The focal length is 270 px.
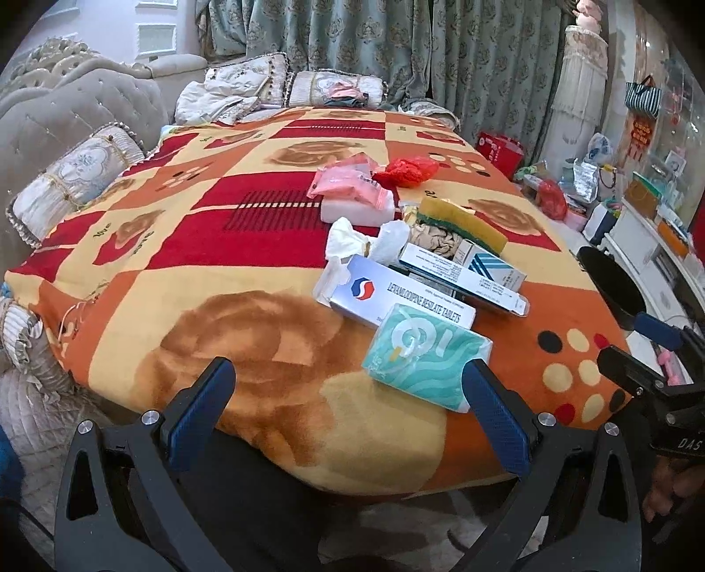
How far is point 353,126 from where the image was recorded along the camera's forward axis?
0.74m

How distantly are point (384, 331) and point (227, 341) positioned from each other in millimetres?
125

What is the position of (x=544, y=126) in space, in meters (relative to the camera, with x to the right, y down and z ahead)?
(1.804, -1.488, 1.675)

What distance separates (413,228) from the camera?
263 mm

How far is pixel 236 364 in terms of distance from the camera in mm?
188

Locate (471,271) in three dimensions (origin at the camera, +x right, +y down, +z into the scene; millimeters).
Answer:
(105, -14, 216)

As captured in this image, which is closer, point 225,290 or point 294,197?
point 225,290

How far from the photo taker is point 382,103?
1413 mm

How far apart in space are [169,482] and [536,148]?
2903mm

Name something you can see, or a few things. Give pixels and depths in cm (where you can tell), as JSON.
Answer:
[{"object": "black bin", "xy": [610, 286]}, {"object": "yellow-green sponge", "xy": [463, 222], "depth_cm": 25.7}, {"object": "teal tissue pack", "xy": [425, 354], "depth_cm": 16.6}, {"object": "red plastic bag", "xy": [408, 172], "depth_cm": 39.4}, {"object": "patterned blanket", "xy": [247, 247], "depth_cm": 28.7}, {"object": "silver tablet box", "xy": [397, 297]}]

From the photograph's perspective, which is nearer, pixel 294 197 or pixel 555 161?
pixel 294 197

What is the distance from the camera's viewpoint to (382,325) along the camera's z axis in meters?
0.18

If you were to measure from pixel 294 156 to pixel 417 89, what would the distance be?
5.604 feet

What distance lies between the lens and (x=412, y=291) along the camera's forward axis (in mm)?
206

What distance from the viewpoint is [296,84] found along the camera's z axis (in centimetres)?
144.2

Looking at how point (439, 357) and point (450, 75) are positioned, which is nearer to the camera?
point (439, 357)

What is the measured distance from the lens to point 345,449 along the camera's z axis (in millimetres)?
155

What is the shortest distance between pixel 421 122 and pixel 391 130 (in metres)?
0.30
